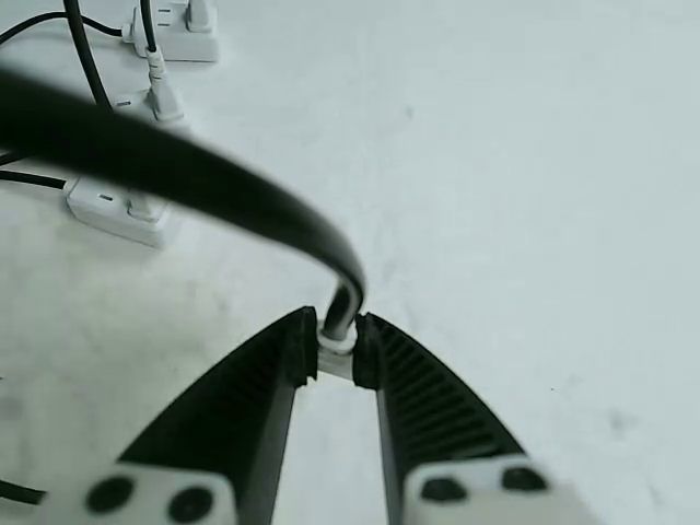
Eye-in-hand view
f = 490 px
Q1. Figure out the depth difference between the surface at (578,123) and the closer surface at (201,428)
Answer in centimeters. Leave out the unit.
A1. 24.1

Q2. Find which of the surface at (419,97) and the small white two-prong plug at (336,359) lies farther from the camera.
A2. surface at (419,97)

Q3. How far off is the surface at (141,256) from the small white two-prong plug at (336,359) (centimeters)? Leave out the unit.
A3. 15.0

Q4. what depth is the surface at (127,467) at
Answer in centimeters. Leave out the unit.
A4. 7.8

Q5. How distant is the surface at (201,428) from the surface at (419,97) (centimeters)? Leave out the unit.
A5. 27.4

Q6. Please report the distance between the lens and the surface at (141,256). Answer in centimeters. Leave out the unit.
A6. 24.2

